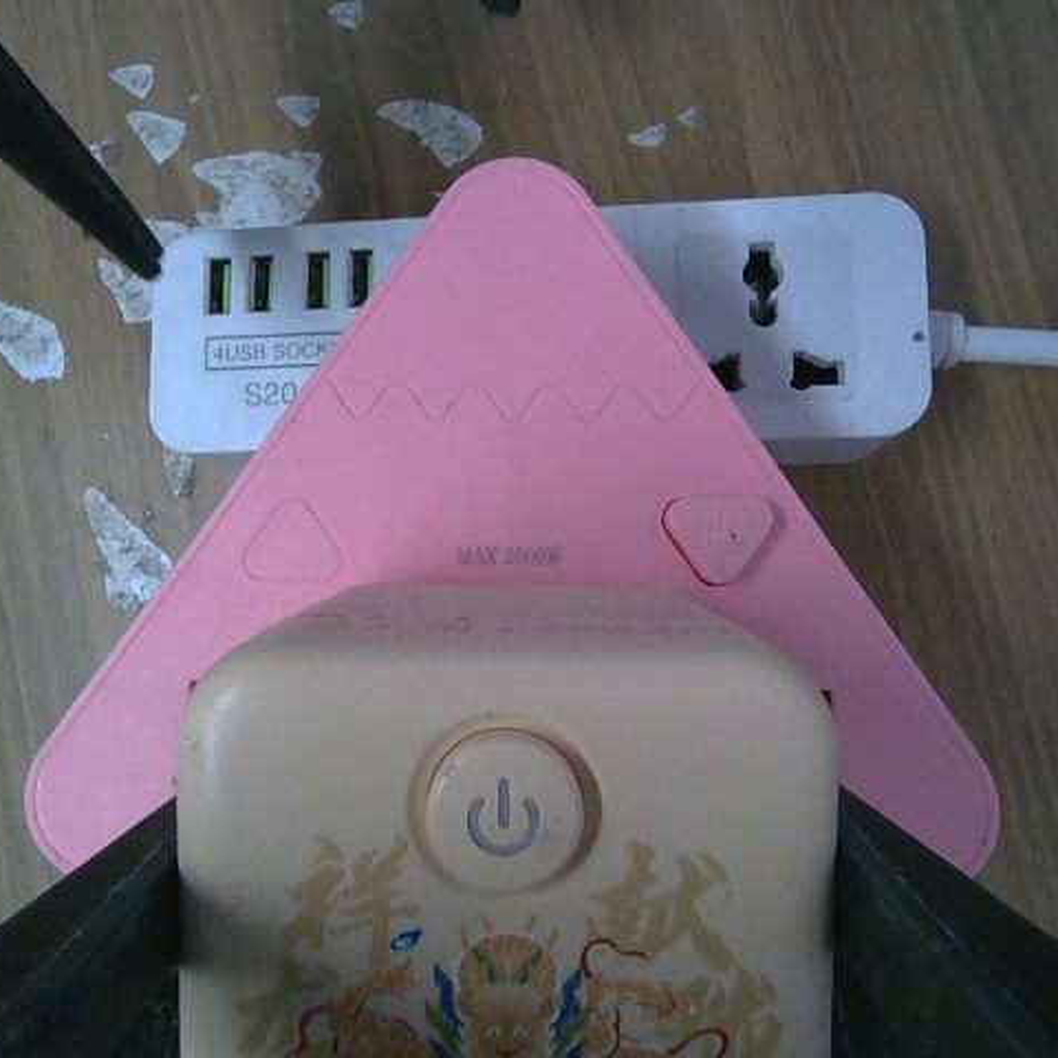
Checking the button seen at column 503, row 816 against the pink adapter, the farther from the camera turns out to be the pink adapter.
